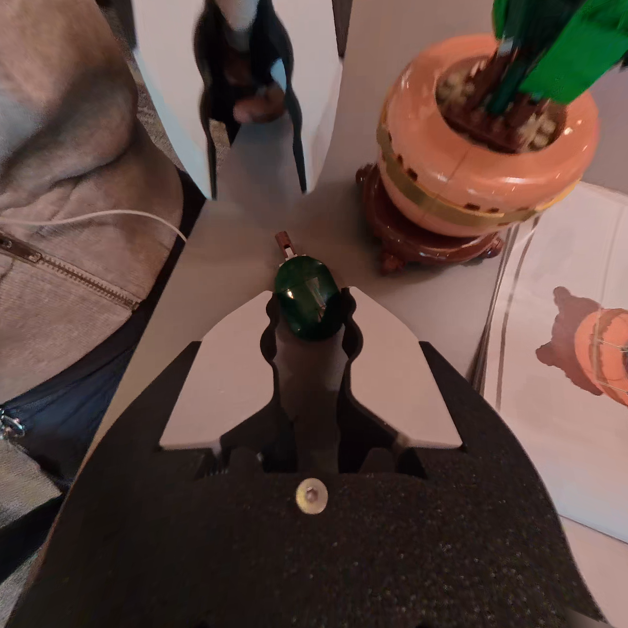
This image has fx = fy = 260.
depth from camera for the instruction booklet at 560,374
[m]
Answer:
It's roughly 0.142 m from the lens.
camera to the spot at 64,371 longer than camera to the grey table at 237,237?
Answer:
yes
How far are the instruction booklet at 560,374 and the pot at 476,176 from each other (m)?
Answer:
~0.122 m
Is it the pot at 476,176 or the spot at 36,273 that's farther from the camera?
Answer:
I'd go with the spot at 36,273.
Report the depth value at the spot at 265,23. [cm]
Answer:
It's roughly 11.8 cm from the lens.
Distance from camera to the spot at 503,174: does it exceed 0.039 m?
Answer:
yes
